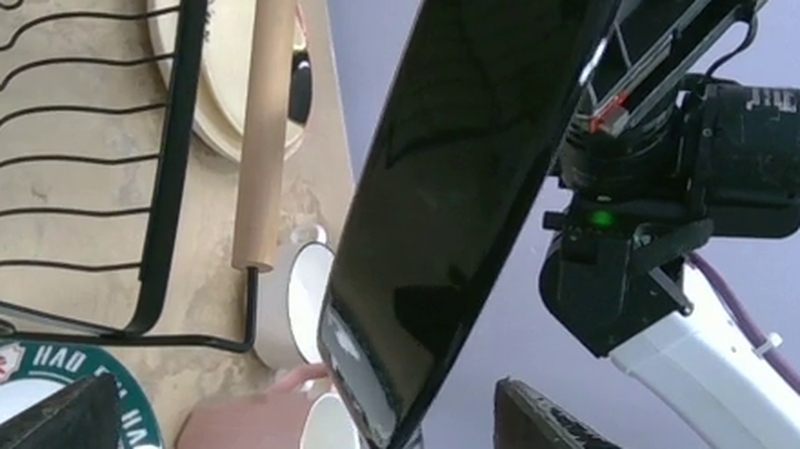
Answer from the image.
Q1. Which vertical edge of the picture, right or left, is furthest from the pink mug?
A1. right

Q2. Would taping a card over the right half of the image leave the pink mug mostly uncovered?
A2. yes

